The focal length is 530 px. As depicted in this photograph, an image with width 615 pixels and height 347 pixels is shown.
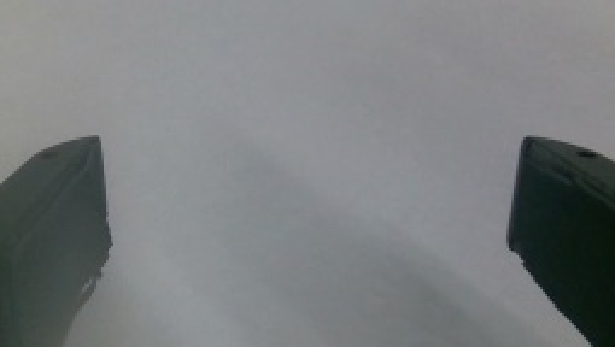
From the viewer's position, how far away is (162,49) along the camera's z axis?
0.562 ft

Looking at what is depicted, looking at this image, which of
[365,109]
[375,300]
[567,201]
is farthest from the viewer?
[365,109]

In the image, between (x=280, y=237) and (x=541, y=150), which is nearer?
(x=541, y=150)

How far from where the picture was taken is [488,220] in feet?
0.470

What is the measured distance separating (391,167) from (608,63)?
0.074 metres

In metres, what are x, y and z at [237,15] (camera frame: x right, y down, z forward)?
(-0.024, -0.055, 0.176)

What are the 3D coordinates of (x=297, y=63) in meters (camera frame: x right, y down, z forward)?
(-0.003, -0.035, 0.167)

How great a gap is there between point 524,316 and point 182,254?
0.285 ft

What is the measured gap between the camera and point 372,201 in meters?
0.147

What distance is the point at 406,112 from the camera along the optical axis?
0.158m

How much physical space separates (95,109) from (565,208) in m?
0.135

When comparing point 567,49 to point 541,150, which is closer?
point 541,150

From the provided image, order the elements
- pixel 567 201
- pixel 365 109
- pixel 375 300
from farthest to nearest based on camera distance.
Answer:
pixel 365 109, pixel 375 300, pixel 567 201

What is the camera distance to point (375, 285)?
0.451ft

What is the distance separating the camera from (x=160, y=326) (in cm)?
13.4

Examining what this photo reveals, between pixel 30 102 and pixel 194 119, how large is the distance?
5.7cm

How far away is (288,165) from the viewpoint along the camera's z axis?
0.498 feet

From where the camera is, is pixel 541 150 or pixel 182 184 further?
pixel 182 184

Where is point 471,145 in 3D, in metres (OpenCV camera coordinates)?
(0.046, -0.008, 0.153)

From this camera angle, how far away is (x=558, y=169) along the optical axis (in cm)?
8.5

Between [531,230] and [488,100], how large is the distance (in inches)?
3.01

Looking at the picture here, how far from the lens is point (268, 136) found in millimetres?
156

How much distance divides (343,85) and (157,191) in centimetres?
6.5
